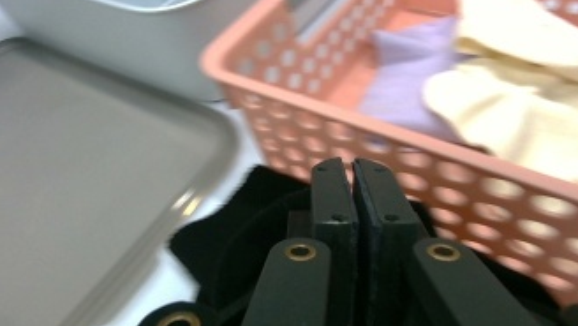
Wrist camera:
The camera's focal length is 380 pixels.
Camera-to-flat grey metal tray at pixel [48, 157] range (cm)?

27.6 cm

Depth reading at the pink basket at pixel [245, 55] (cm)?

18.2 cm

So how far away from us is the pale grey organiser box at pixel [131, 37] in this picture (cm)?

25.7 cm

